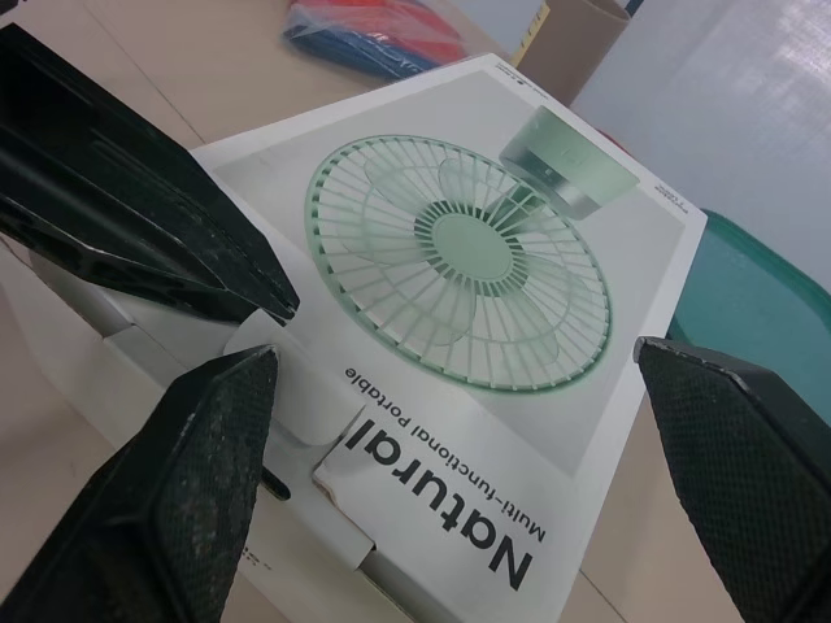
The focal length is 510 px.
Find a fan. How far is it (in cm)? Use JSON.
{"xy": [455, 262], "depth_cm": 14.3}
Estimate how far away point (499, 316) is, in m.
0.137
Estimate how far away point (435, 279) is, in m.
0.136
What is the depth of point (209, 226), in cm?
9.6
